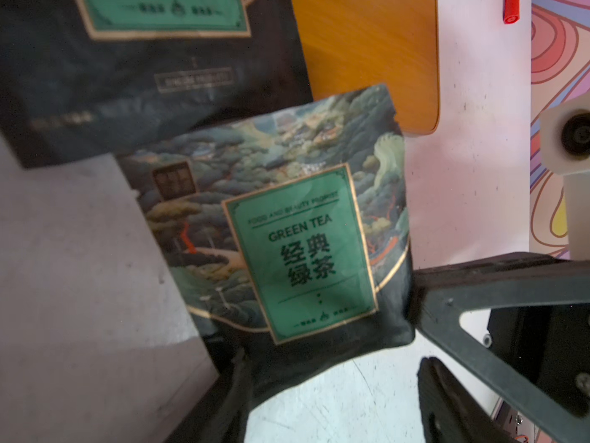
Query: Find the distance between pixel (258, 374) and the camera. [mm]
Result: 99 mm
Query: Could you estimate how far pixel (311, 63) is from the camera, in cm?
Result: 10.3 cm
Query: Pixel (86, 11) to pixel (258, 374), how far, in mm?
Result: 99 mm
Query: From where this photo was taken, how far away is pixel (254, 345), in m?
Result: 0.095 m
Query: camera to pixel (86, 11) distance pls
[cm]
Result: 5.9 cm
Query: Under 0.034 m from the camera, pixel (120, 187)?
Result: no
